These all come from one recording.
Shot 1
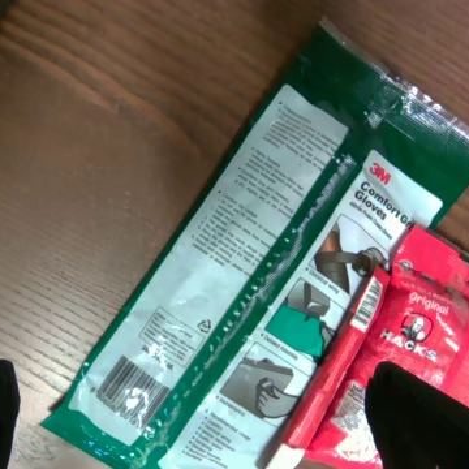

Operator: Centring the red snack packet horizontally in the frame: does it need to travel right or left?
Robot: Left
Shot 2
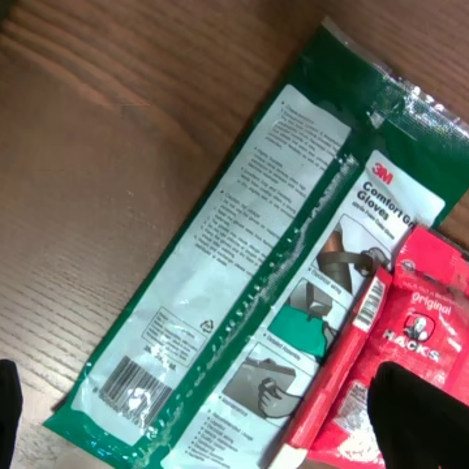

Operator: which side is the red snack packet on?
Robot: Right
